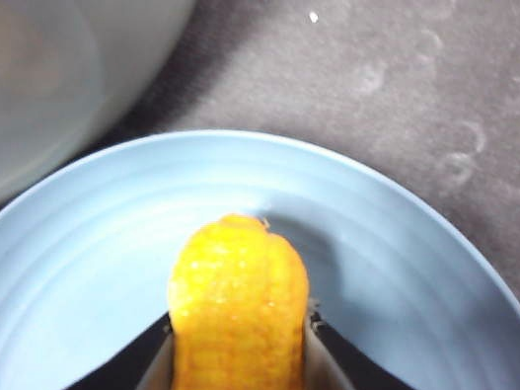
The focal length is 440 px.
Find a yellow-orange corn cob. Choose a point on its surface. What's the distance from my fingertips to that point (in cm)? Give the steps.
Where the fingertips would meet: at (239, 321), depth ≈ 13.4 cm
Yellow-orange corn cob: at (239, 281), depth ≈ 10.9 cm
Forward = object depth - fingertip depth = 10.9 - 13.4 = -2.5 cm
Right of the fingertips ≈ 0.0 cm
Down from the fingertips ≈ -1.4 cm
Straight-line distance = √(forward² + right² + down²) = √((-2.5)² + 0.0² + (-1.4)²) = 2.9 cm
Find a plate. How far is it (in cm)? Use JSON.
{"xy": [59, 281], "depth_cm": 16.0}
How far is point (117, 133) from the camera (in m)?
0.18
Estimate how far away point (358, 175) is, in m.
0.13
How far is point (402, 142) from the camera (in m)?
0.16
